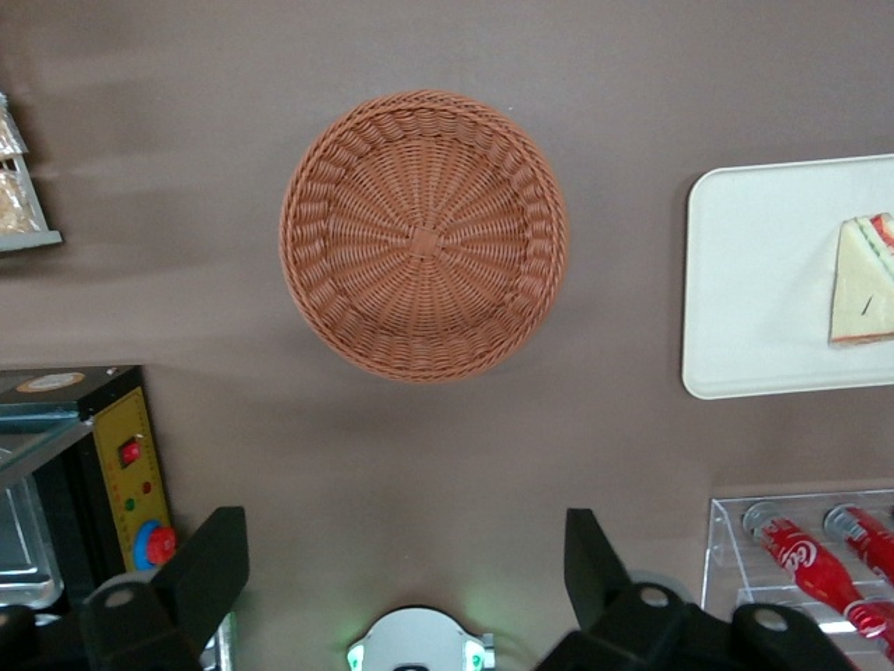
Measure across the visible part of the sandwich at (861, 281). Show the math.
True span ≈ 14.0 cm
Endpoints: (861, 217), (861, 343)
Apparent span = 343 − 217 = 126 px
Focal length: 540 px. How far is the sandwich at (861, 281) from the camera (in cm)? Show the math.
Depth = focal length × true span ÷ apparent span = 540 × 14.0 ÷ 126 = 60.0 cm
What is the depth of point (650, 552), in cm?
71.7
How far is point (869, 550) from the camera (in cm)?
63.3
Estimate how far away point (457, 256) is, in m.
0.595
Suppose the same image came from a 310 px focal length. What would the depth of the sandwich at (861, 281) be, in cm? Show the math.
Depth = focal length × true span ÷ apparent span = 310 × 14.0 ÷ 126 = 34.4 cm
